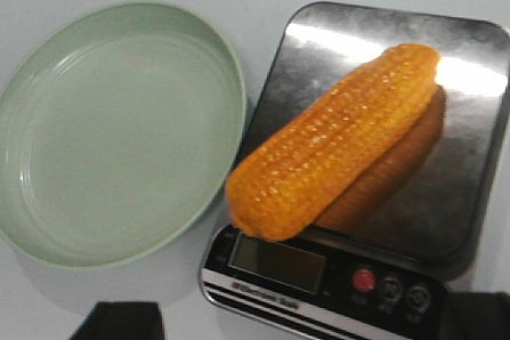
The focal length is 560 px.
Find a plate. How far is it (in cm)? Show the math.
Location: (115, 129)
Opposite edges: (49, 263), (178, 7)
Size in pixels = sqrt((178 - 49)**2 + (263 - 7)**2) = 287 px
Actual size ~ 19.2 cm
Distance from the camera = focal length * actual size / size in pixels = 560 * 19.2 / 287 = 37.5 cm
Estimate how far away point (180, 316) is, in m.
0.34
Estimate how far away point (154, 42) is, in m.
0.41
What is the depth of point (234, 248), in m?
0.33
